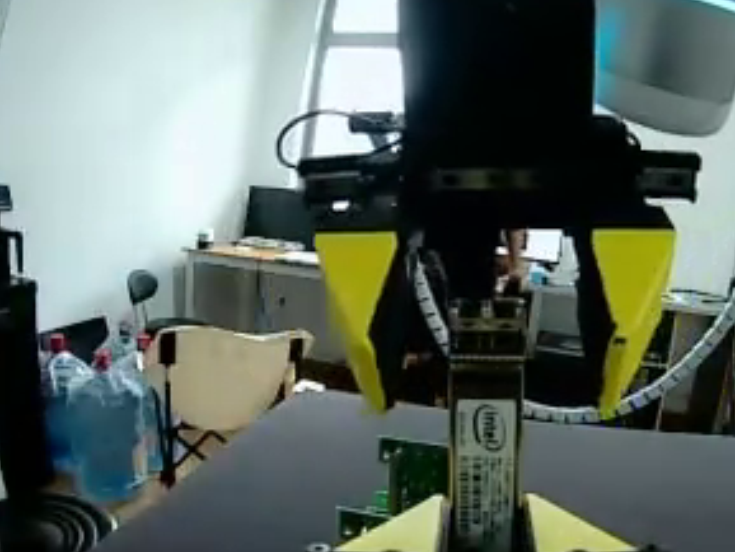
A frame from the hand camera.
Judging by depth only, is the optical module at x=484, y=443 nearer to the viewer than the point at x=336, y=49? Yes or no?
yes
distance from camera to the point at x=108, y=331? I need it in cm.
Around 238.5 cm.
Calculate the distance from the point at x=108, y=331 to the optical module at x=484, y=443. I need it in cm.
The distance is about 262.6 cm.
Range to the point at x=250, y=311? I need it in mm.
Somewhere near 3296 mm.
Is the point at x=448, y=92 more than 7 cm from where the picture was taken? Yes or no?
yes
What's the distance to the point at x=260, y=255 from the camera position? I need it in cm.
I'd say 281.0 cm.
